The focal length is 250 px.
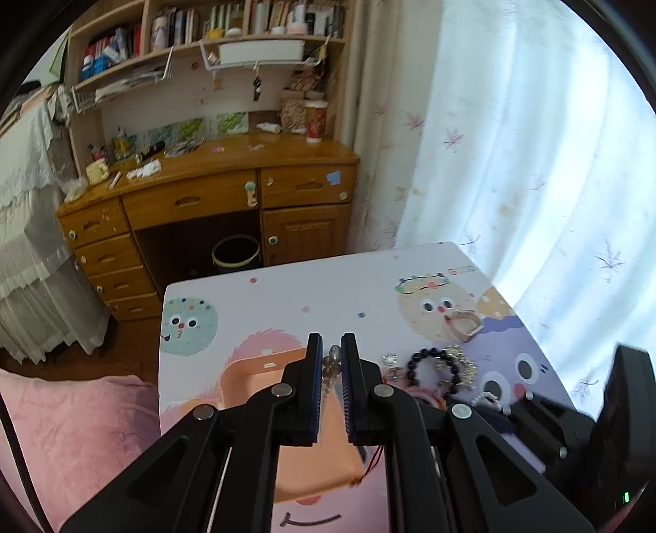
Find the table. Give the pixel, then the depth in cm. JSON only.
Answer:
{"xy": [328, 287], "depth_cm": 44.8}

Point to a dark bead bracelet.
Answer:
[427,365]

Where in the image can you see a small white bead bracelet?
[488,399]

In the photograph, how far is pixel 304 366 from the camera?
0.10 m

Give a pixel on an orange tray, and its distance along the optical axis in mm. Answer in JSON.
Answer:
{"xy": [263, 369], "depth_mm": 312}

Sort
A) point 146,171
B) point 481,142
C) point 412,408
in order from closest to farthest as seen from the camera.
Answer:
point 412,408 → point 481,142 → point 146,171

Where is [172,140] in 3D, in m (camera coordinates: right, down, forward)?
(-0.767, -0.684, 0.947)

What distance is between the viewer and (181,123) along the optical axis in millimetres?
910

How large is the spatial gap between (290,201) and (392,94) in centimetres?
49.1

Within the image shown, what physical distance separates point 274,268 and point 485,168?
517 mm

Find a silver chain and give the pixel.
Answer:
(461, 363)

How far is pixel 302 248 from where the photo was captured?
1003 mm

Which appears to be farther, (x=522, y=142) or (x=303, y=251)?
(x=303, y=251)

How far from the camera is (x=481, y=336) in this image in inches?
15.33

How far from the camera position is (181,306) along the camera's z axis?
38.6 centimetres

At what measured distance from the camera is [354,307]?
0.42 metres

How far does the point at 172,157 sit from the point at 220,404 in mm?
908

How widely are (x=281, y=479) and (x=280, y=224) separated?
0.81 meters

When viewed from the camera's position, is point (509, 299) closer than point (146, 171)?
Yes

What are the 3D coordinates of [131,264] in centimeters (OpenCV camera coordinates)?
(-77.3, -5.6, 78.2)

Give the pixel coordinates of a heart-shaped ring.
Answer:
(465, 324)

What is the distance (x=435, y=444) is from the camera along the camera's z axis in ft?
0.21

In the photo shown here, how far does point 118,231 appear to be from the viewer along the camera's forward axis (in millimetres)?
672
